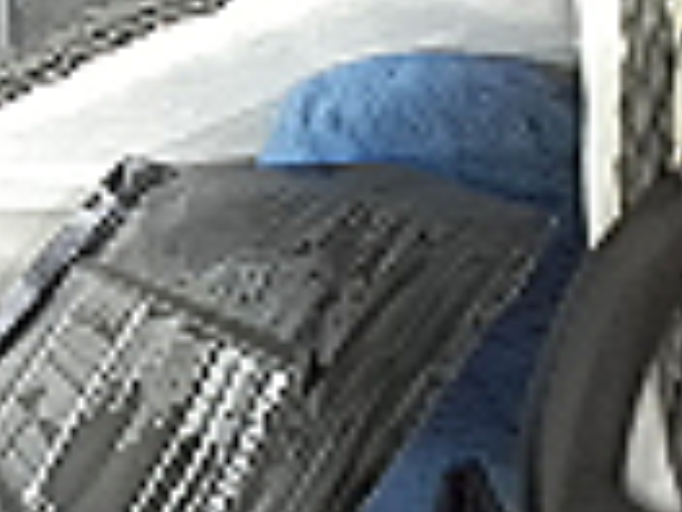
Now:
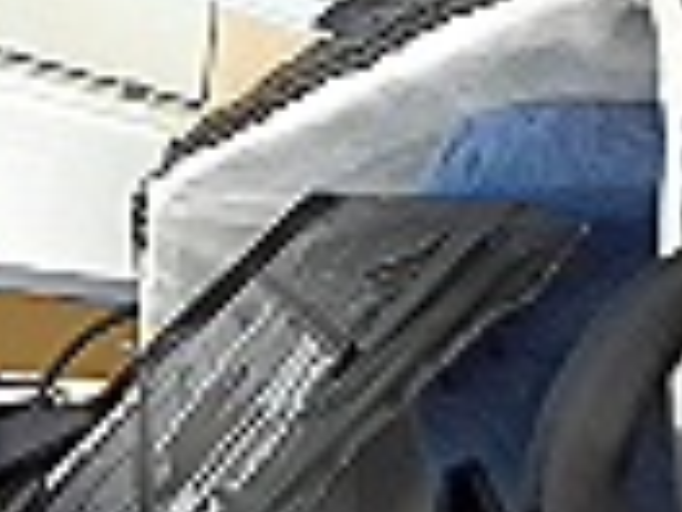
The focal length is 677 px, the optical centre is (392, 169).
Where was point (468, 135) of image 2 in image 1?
[323, 92]
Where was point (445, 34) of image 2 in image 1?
out of view
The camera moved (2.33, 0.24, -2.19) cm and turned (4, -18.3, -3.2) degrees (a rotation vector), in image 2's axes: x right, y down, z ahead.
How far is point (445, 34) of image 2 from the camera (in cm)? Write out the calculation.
Match in image 1: out of view, so can't triangulate
Depth by eye: about 19.3 cm
